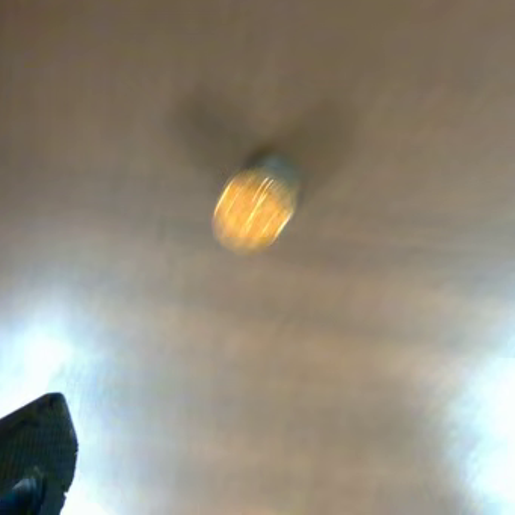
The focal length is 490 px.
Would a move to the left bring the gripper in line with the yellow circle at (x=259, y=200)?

Yes.

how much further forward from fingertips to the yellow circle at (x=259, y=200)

The yellow circle at (x=259, y=200) is 7.0 in ahead.

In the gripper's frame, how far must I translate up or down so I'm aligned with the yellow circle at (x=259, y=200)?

It's 0.9 in down in the gripper's frame.

